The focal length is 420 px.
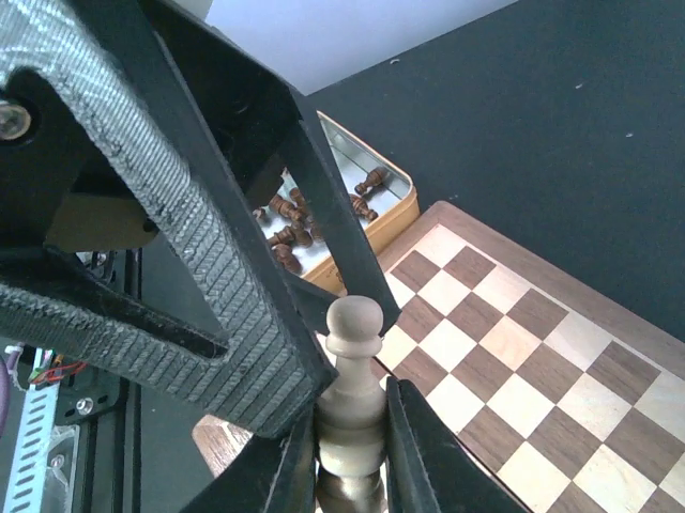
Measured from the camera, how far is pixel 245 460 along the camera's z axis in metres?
0.060

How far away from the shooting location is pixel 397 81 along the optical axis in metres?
0.529

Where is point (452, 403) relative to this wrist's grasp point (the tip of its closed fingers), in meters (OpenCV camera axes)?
(0.074, 0.065, 0.185)

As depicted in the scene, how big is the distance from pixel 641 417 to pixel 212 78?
11.42 inches

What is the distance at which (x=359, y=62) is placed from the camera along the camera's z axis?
0.627 meters

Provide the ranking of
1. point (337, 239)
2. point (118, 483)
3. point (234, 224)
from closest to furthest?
point (234, 224) < point (337, 239) < point (118, 483)

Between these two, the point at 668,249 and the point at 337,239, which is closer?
the point at 337,239

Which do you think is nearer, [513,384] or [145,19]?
[145,19]

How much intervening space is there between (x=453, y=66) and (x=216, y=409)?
0.540 metres

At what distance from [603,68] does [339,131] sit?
0.944 feet

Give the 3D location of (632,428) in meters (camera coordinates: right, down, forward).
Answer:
(0.173, 0.101, 0.244)

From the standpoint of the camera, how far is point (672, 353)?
10.19 inches

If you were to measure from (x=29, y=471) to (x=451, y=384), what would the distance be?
38.4 centimetres

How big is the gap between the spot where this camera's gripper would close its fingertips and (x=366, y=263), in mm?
36

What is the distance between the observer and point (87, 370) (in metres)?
0.410

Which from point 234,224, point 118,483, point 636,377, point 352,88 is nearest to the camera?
point 234,224

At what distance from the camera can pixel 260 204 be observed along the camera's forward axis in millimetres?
140

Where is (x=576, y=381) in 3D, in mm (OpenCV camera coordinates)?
(153, 79, 266)

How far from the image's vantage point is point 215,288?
0.210 ft

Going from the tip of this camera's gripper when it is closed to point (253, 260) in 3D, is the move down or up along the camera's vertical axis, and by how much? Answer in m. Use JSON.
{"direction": "up", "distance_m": 0.033}

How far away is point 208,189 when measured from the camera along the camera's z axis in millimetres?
62

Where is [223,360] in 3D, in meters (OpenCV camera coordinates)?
(-0.018, 0.017, 0.067)

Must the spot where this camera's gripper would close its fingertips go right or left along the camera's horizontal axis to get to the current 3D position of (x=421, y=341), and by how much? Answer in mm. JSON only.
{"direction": "right", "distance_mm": 59}

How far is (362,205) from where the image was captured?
1.336ft

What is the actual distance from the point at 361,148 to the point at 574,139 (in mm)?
205

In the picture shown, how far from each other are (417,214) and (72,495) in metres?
0.380

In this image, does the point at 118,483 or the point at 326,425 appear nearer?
the point at 326,425
